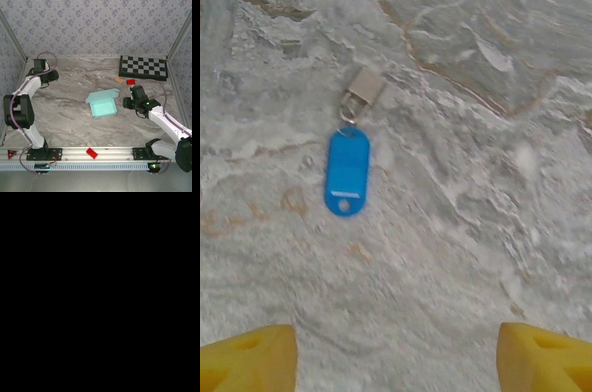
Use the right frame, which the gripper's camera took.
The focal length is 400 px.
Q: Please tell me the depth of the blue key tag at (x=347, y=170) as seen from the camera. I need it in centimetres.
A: Maybe 21.1 cm.
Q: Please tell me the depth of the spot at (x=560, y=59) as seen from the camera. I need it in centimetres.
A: Maybe 26.8 cm.
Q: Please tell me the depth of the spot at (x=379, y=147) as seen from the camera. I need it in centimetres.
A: Maybe 22.2 cm.
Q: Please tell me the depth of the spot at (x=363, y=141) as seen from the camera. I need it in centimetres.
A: Maybe 21.6 cm.
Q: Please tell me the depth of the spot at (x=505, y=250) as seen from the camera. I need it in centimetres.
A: Maybe 23.1 cm.
